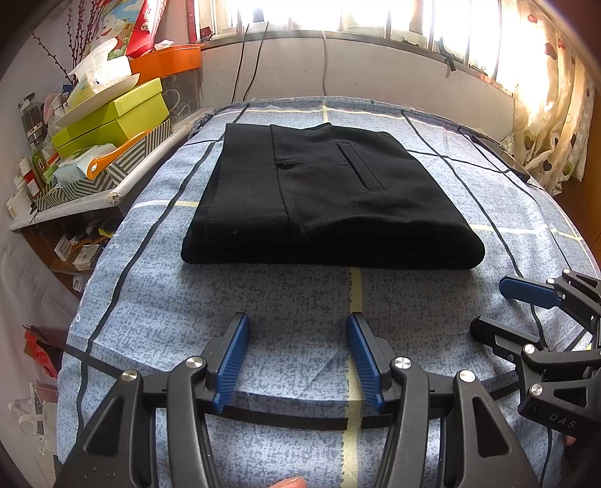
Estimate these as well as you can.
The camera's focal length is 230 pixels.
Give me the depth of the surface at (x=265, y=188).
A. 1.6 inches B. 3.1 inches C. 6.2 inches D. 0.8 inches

C. 6.2 inches

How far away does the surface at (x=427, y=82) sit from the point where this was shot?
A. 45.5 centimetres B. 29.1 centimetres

A. 45.5 centimetres

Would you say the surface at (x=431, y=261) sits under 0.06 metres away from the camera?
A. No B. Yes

A. No

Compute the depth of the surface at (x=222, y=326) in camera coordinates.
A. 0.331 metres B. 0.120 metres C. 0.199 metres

B. 0.120 metres

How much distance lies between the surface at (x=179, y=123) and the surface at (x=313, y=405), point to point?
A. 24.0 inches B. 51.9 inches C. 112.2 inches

A. 24.0 inches

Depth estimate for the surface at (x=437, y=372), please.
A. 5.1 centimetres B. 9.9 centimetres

B. 9.9 centimetres

